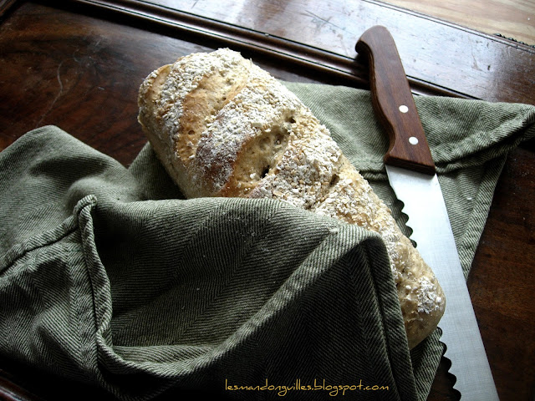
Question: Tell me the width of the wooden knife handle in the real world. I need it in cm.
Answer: 3.1

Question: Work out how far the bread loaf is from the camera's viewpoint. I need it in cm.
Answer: 47.3

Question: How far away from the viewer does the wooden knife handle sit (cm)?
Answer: 54.3

